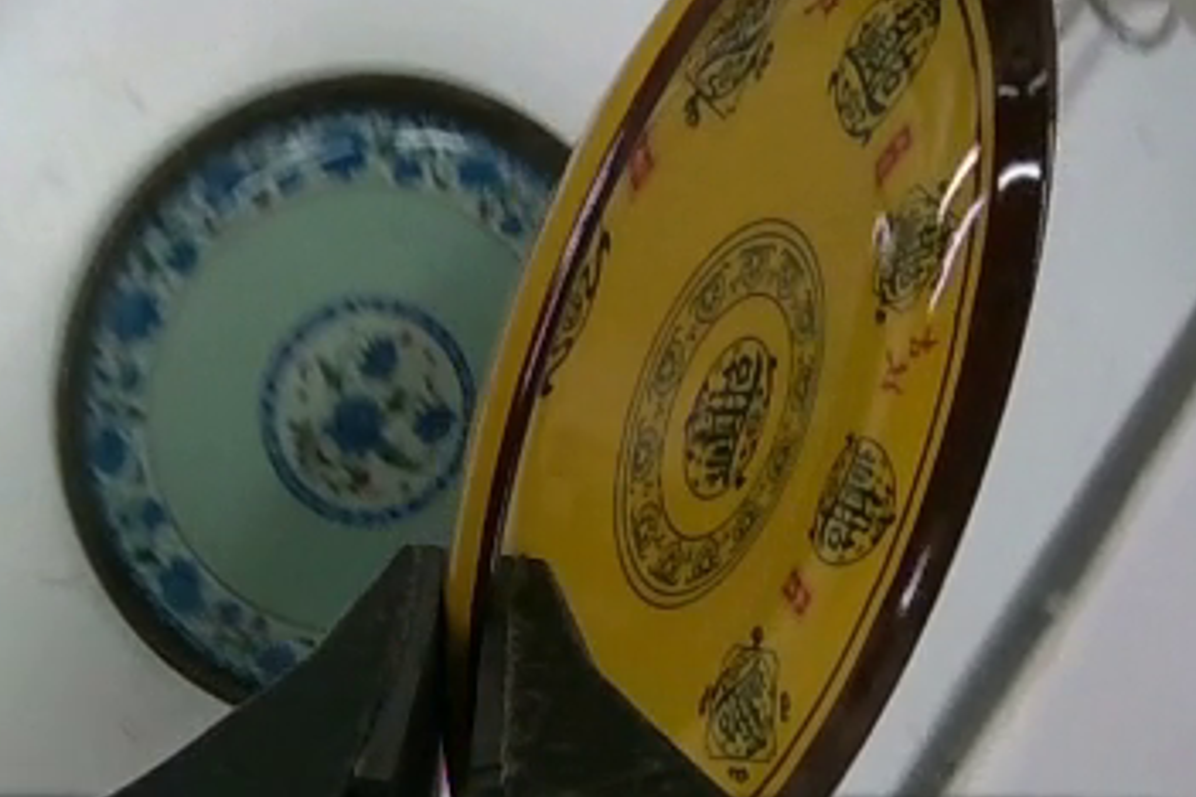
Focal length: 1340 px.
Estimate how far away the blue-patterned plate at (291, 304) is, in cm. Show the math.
True span ≈ 13.8 cm
Opposite edges: (184, 667), (368, 76)
Apparent span = √((368 − 184)² + (667 − 76)²) = 619 px
Distance = focal length × true span / apparent span = 1340 × 13.8 / 619 = 29.9 cm
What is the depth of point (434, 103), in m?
0.31
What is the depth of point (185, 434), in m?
0.30
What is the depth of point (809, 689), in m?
0.23
